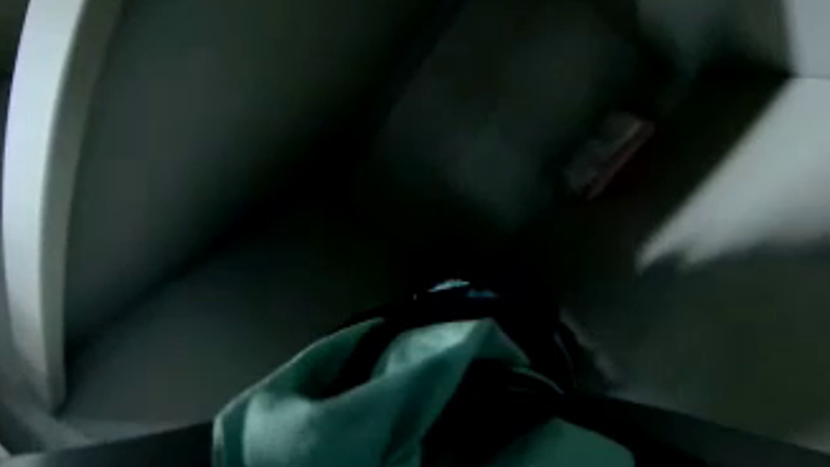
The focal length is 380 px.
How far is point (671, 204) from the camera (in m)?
0.208
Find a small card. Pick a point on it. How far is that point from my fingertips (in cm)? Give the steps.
Where the fingertips would meet: at (447, 382), depth ~ 10.7 cm
Small card: at (602, 153), depth ~ 28.3 cm
Forward = object depth - fingertip depth = 28.3 - 10.7 = 17.6 cm
Right of the fingertips ~ 10.8 cm
Down from the fingertips ~ -9.0 cm
Total distance = sqrt(forward**2 + right**2 + down**2) = sqrt(17.6**2 + 10.8**2 + (-9.0)**2) = 22.5 cm
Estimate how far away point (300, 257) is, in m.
0.305
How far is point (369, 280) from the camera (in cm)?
33.9
